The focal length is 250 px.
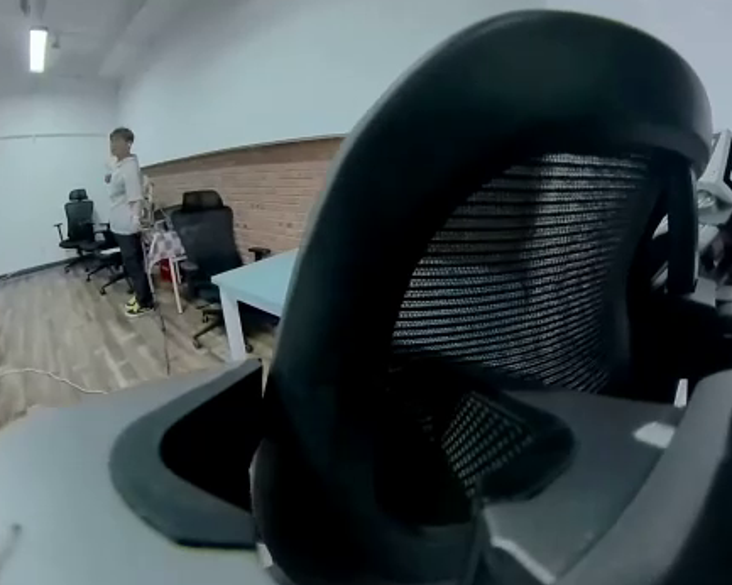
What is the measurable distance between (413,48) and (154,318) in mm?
2921

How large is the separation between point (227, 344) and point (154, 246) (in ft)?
3.465

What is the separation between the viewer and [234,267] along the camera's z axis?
6.894 feet

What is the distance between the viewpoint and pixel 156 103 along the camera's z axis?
1.998 metres

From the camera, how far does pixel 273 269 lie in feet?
3.932

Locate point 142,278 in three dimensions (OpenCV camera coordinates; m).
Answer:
(-2.177, -0.045, 2.018)

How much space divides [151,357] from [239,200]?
1.469 meters

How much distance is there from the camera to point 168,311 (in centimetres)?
212.7

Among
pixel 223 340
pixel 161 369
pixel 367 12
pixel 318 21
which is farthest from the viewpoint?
pixel 223 340

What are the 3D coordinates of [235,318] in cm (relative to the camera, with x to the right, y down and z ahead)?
(-61.0, 14.0, 113.8)

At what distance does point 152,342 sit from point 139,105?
3.390 metres

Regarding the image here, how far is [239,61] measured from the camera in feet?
4.374

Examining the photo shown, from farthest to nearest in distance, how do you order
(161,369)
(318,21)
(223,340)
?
1. (223,340)
2. (161,369)
3. (318,21)

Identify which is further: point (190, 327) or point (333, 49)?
point (190, 327)

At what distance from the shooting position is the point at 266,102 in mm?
1381

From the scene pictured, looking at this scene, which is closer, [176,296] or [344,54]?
[344,54]

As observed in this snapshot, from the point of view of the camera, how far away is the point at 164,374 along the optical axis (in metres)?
1.454

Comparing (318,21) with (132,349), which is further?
(132,349)

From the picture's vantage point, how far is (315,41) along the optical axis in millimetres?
1072

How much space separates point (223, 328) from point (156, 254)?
2.871 feet

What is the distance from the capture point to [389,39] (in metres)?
0.929

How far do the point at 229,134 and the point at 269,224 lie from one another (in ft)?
2.721

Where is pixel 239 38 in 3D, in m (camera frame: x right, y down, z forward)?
(-1.006, -1.952, 1.241)
